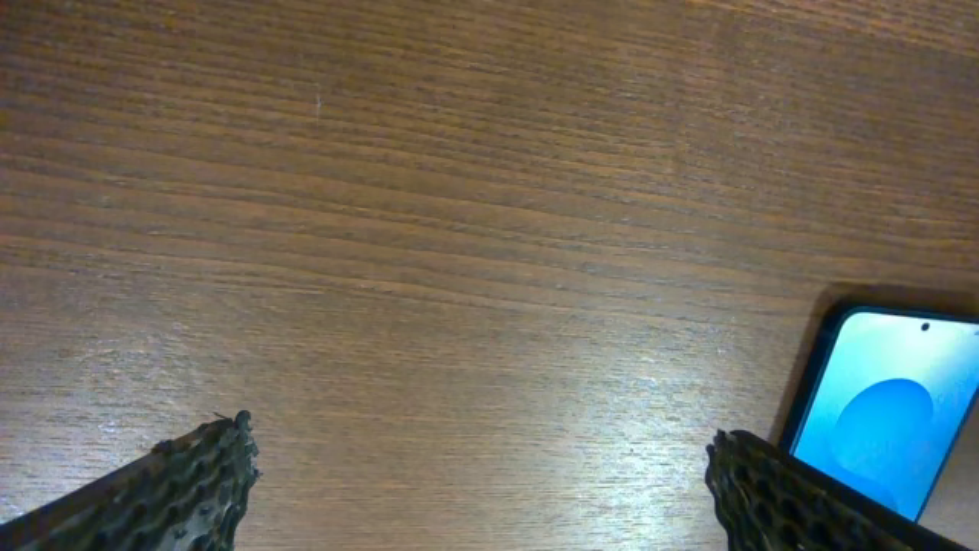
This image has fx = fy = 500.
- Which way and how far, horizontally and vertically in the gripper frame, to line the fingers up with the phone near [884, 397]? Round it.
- right by 16 centimeters / down by 6 centimeters
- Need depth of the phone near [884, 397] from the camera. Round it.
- roughly 20 centimeters
